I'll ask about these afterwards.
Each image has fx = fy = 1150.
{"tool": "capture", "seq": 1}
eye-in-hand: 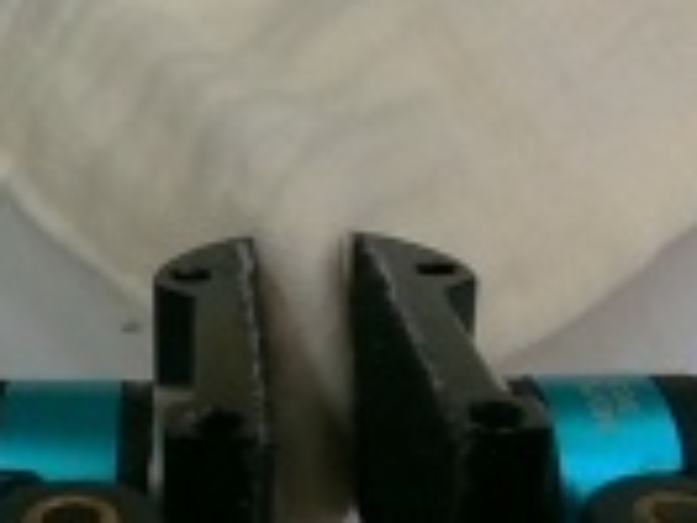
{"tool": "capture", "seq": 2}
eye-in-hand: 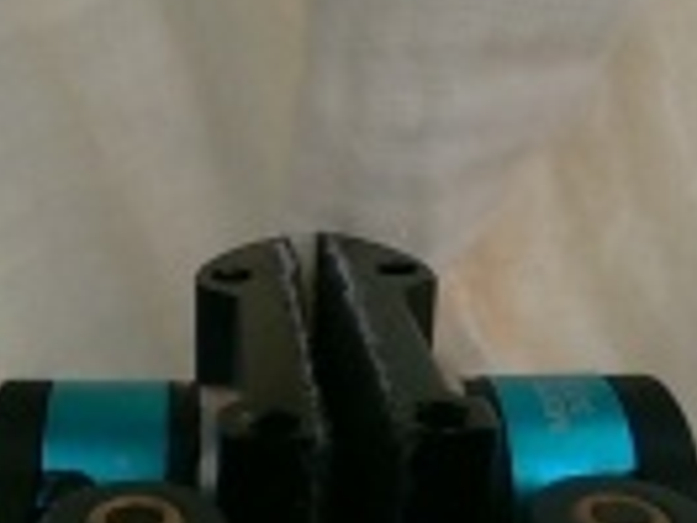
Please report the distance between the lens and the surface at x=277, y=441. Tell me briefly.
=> Roughly 76 mm.
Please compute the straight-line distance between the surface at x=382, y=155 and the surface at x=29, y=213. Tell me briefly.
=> Close to 47 mm.
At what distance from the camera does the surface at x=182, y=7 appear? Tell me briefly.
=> Somewhere near 150 mm.
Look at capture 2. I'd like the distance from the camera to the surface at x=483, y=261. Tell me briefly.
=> Roughly 119 mm.
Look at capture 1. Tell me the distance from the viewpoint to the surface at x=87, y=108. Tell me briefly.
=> 142 mm or so.
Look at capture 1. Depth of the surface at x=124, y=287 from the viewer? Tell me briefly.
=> The depth is 133 mm.
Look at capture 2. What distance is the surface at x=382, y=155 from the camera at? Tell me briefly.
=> About 115 mm.
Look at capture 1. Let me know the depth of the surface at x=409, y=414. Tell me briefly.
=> Its depth is about 86 mm.
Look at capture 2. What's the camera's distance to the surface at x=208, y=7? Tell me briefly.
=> It's about 150 mm away.
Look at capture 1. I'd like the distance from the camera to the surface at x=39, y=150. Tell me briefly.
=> Maybe 146 mm.
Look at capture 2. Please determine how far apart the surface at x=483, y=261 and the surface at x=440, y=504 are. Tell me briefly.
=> About 45 mm, straight-line.
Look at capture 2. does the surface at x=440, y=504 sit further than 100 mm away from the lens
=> no
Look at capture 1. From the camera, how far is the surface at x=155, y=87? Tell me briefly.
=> The surface at x=155, y=87 sits about 137 mm away.
